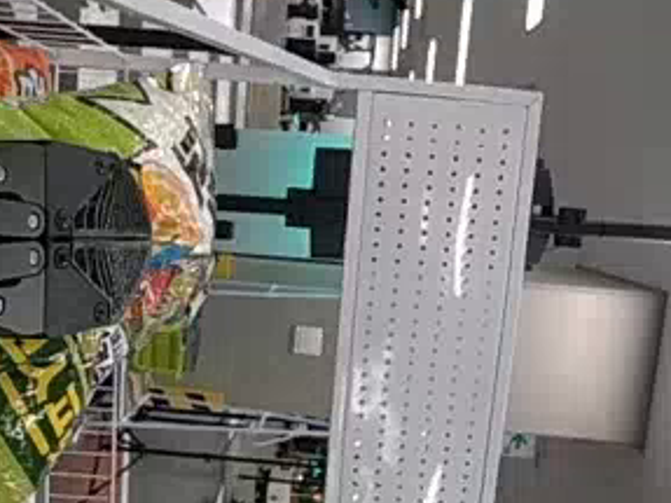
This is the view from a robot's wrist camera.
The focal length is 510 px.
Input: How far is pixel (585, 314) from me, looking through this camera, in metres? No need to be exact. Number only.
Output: 2.25
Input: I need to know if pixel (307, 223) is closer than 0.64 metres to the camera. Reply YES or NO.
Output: NO.
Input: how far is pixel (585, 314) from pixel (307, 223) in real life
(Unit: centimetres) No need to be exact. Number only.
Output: 147
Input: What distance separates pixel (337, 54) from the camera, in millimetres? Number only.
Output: 7513
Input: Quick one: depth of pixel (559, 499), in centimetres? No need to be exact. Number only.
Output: 296
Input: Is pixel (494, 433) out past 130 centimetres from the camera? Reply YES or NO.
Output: NO.
